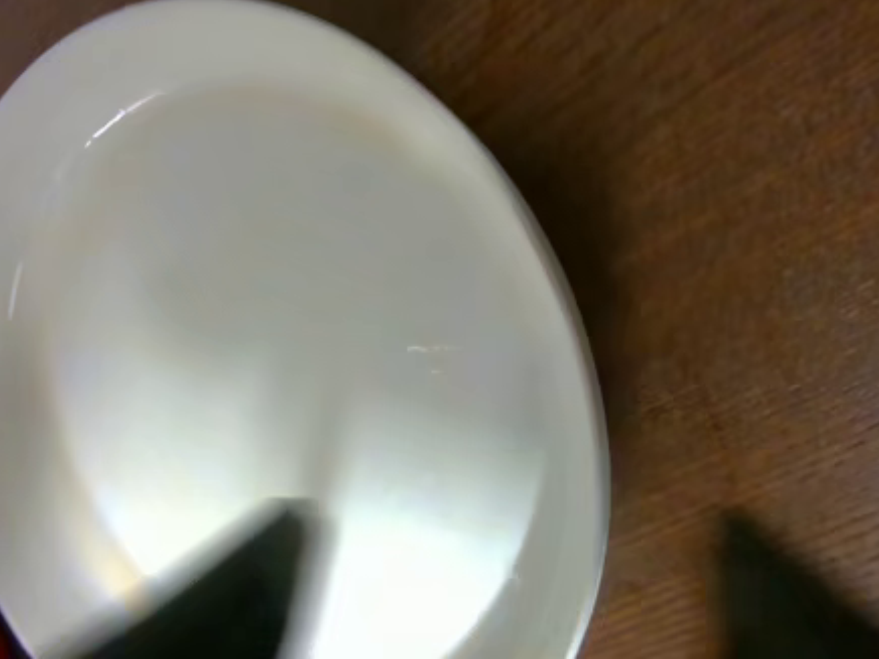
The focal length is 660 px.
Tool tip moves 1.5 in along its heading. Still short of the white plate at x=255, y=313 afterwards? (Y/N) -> Y.
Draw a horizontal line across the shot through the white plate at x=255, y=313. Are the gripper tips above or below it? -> Below.
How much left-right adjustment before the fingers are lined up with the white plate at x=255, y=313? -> Left by 6.4 cm.
